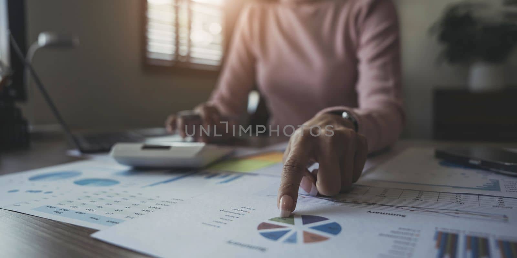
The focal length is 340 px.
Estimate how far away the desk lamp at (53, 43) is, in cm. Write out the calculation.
Endpoints: (72, 35), (63, 129)
Real size ~ 27.8 cm
Size in the image = sqrt((72 - 63)**2 + (129 - 35)**2) = 94 px
Distance from the camera = focal length * real size / size in the image = 340 * 27.8 / 94 = 100.6 cm
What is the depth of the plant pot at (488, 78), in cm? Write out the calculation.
Endpoints: (468, 77), (504, 77)
Real size ~ 24.2 cm
Size in the image = 504 - 468 = 36 px
Distance from the camera = focal length * real size / size in the image = 340 * 24.2 / 36 = 228.6 cm
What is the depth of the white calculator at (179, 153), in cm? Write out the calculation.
Endpoints: (110, 153), (230, 153)
Real size ~ 18.5 cm
Size in the image = 230 - 110 = 120 px
Distance from the camera = focal length * real size / size in the image = 340 * 18.5 / 120 = 52.4 cm
